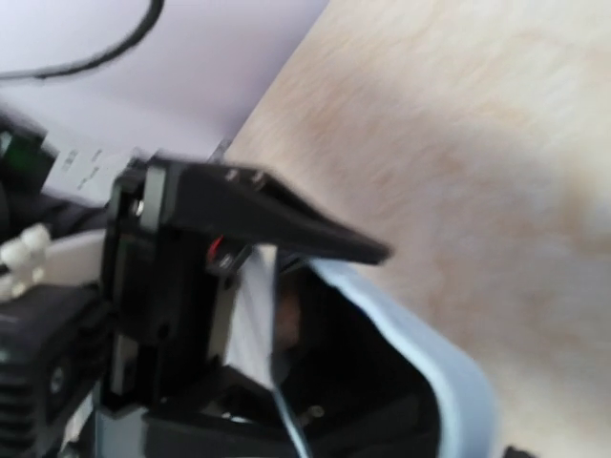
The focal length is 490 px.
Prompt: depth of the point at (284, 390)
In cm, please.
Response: The depth is 18.7 cm.

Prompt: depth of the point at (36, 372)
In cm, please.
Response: The depth is 10.6 cm.

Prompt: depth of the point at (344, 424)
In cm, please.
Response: The depth is 15.2 cm.

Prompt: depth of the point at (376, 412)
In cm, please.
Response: The depth is 14.0 cm.

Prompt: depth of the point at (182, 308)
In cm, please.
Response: The depth is 19.6 cm.

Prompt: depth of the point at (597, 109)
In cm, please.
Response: The depth is 25.9 cm.

